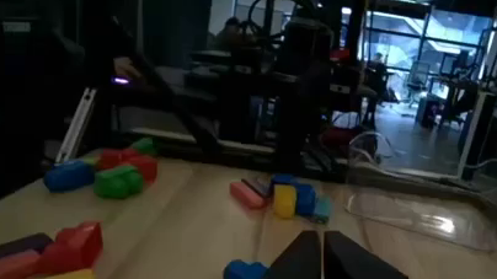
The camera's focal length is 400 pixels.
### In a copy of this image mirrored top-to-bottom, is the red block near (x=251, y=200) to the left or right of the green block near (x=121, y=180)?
right

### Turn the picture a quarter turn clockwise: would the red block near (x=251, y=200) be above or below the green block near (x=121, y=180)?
below

